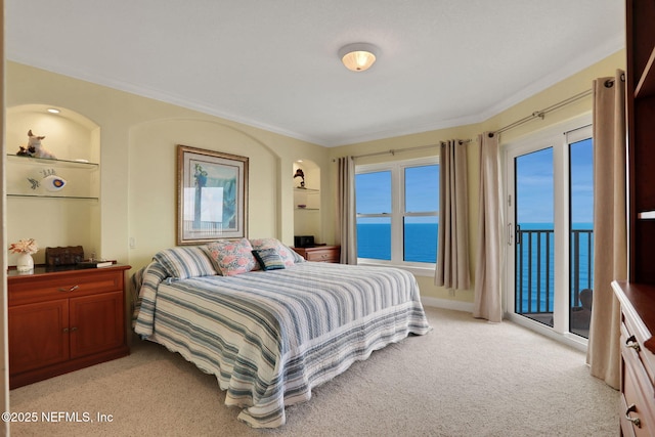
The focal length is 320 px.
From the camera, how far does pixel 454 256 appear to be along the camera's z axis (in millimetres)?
4316

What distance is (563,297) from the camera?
3154mm

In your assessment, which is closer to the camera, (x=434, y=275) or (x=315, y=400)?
(x=315, y=400)

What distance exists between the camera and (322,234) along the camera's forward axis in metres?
5.63

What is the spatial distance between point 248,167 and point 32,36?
2.37 meters

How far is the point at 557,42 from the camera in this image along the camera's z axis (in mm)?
2488

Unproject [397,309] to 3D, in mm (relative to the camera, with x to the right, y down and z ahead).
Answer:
(690, 896, 3160)

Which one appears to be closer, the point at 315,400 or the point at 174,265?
the point at 315,400

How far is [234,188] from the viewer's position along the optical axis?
4.21 meters

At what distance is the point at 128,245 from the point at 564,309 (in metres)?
4.38

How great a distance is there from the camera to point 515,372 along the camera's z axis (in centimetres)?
257

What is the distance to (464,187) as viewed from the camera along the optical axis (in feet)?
14.0

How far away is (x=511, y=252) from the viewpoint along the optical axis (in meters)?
3.88

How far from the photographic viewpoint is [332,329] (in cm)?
241

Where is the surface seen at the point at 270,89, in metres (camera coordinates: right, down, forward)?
(-0.60, -1.35, 3.37)

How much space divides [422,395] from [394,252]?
2.99 meters

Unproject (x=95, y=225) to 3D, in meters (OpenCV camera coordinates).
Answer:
(-2.25, 0.07, 3.12)

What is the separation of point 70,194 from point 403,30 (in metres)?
3.28

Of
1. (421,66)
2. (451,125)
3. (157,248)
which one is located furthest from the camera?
(451,125)

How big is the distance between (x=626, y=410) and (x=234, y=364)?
6.35 feet

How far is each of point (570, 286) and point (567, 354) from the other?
2.22 feet

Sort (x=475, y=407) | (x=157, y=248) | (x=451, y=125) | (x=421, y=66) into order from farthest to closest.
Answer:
(x=451, y=125) > (x=157, y=248) > (x=421, y=66) > (x=475, y=407)

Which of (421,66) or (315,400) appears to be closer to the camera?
(315,400)
